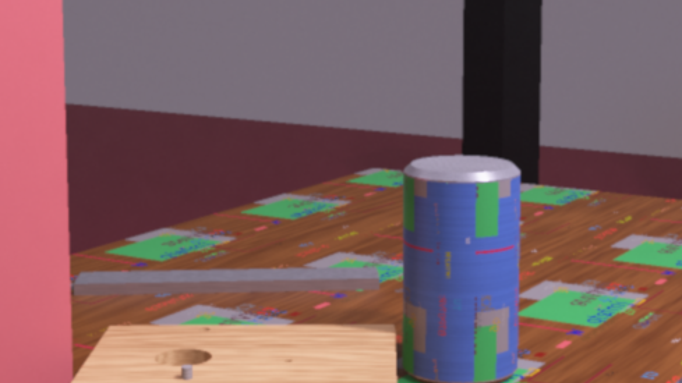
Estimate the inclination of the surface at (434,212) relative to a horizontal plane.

90°.

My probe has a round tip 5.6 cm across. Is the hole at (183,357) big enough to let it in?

No.

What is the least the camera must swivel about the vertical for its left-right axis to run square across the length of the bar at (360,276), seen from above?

88°.

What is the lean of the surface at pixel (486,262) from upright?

0°.

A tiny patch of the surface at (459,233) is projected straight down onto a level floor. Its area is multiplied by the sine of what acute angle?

0°.

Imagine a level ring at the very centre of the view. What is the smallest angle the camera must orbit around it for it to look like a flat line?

11°.

